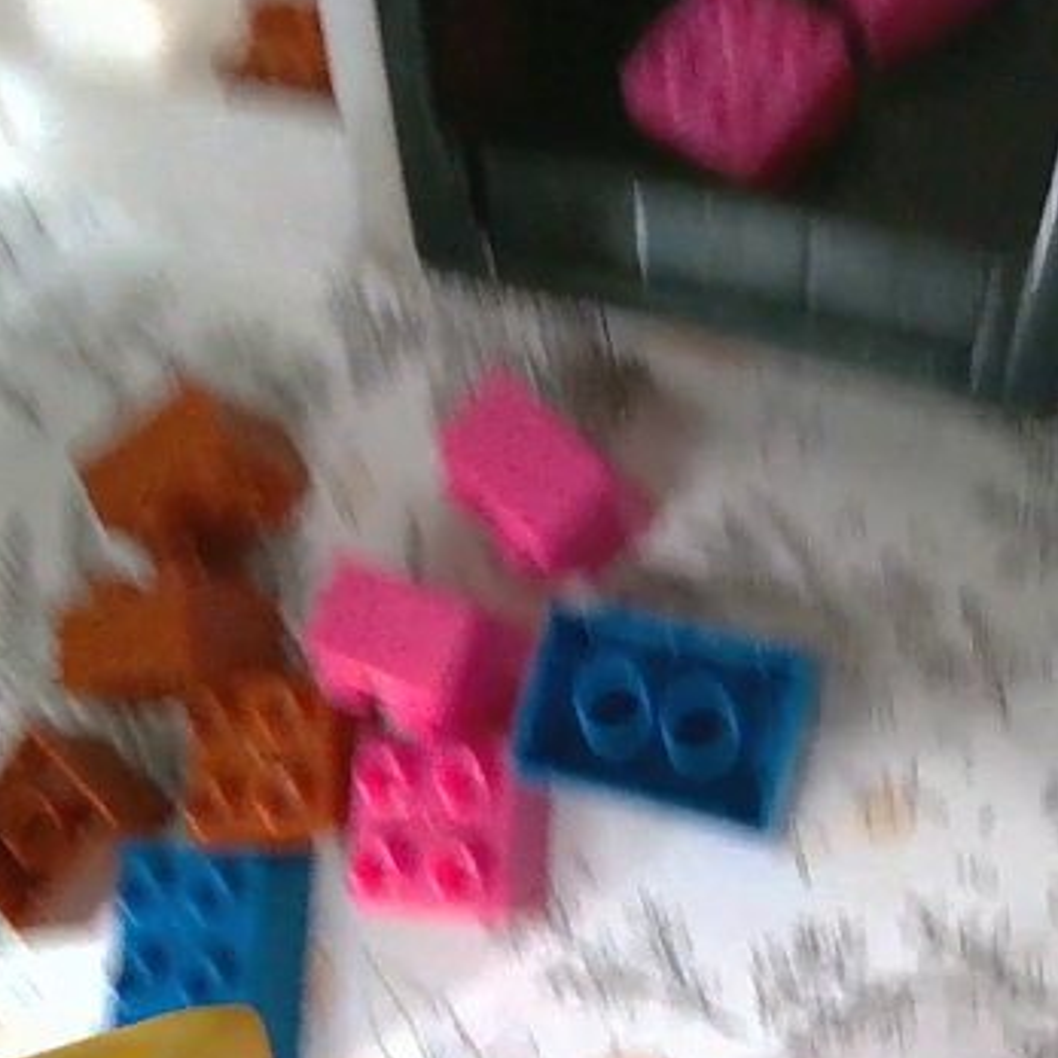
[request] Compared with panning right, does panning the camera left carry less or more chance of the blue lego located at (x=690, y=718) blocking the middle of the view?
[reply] Less
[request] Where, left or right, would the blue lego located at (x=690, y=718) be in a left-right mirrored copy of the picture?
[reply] Left
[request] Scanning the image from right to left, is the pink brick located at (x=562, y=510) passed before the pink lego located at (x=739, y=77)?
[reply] No
